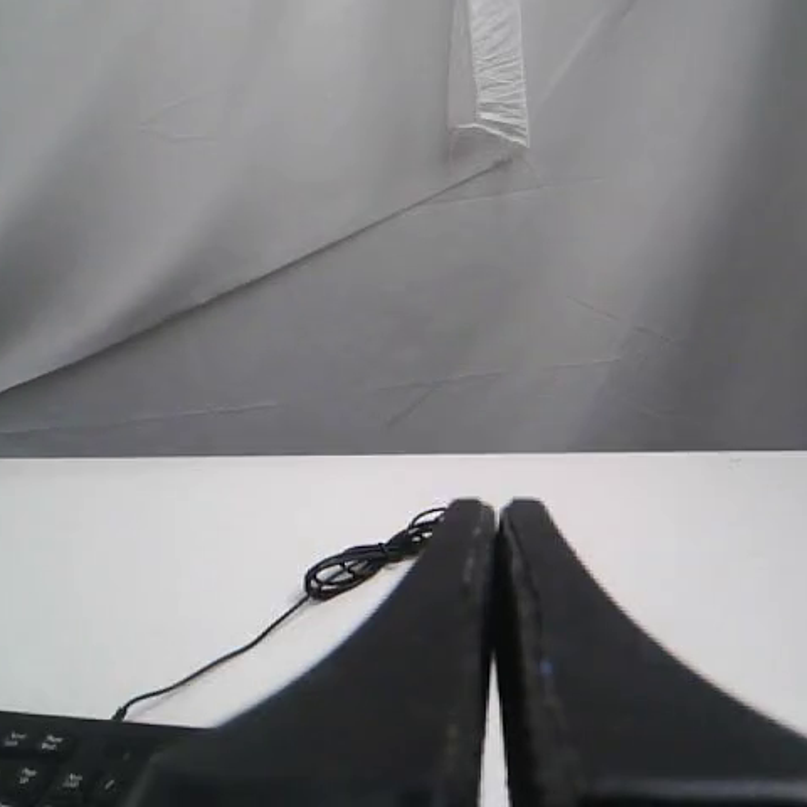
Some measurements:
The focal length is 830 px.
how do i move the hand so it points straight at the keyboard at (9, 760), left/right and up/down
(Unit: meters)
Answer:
Left 0.224 meters; down 0.237 meters
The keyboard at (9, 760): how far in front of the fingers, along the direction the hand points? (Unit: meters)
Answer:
Roughly 0.207 meters
